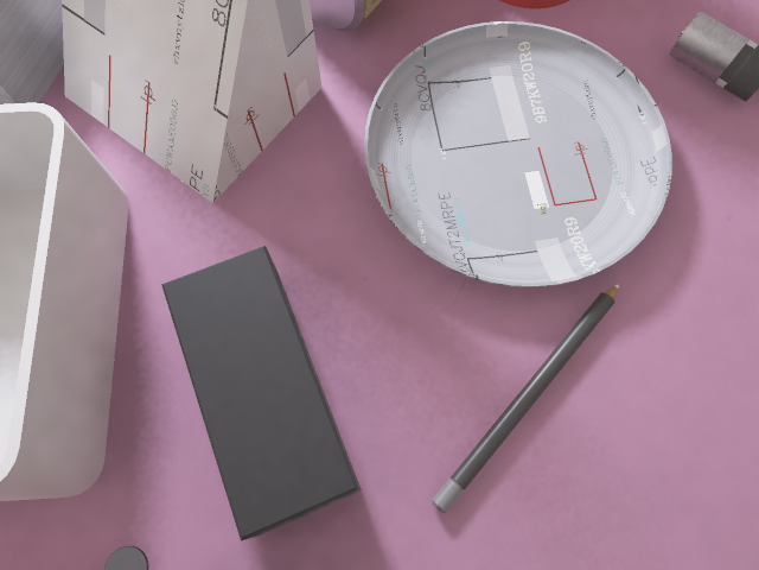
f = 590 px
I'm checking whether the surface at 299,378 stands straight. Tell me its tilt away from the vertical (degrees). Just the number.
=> 90
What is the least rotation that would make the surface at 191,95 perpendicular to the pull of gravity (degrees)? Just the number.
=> 58
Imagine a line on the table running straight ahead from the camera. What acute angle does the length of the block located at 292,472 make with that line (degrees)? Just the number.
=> 22
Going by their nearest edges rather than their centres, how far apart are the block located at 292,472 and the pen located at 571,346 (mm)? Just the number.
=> 31
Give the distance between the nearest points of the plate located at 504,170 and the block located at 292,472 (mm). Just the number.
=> 60
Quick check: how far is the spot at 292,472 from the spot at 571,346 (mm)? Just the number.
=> 141
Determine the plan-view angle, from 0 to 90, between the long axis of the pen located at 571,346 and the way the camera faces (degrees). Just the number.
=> 43
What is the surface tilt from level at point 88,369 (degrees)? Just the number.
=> 90
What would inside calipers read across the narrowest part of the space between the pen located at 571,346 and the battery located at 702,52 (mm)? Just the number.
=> 135
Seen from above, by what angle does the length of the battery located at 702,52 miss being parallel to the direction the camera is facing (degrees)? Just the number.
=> 49
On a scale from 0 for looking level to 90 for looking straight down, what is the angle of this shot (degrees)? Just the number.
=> 70
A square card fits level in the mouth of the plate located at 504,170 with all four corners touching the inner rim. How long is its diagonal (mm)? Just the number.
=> 155
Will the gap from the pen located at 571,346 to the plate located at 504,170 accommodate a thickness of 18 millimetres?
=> no
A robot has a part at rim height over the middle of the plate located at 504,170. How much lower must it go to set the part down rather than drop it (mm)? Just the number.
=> 15
